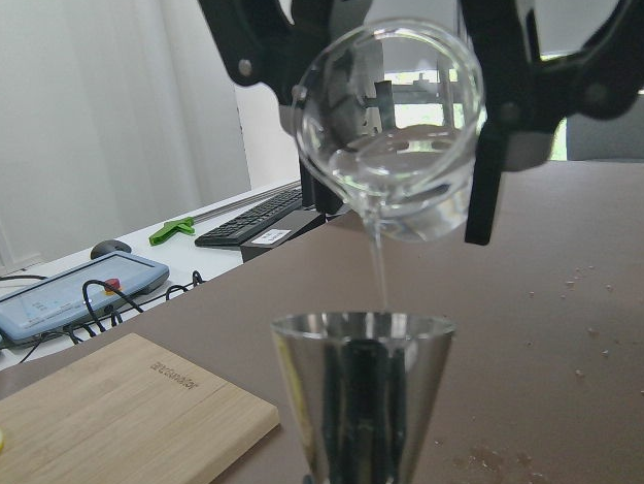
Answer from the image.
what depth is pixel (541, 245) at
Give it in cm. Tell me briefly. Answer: About 69.6 centimetres from the camera.
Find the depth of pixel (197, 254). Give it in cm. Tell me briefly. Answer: About 110.0 centimetres.
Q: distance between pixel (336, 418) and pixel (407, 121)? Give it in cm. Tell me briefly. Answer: Best guess: 8.6 centimetres.
